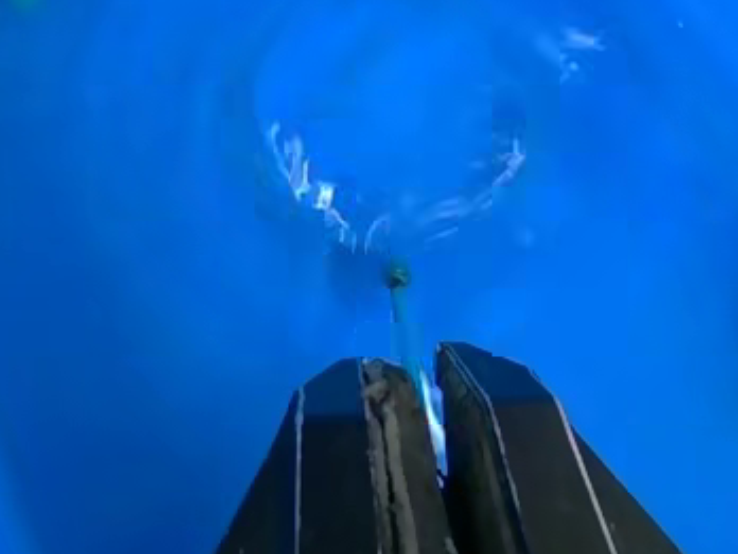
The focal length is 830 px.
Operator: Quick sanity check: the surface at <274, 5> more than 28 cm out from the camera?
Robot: No
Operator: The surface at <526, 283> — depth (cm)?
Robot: Approximately 15.5 cm
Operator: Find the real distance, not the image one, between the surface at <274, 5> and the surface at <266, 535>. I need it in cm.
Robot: Approximately 13.0 cm
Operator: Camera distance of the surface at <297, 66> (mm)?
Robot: Approximately 164 mm
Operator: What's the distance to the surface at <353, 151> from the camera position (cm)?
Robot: Approximately 15.9 cm
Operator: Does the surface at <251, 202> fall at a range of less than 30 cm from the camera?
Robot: Yes
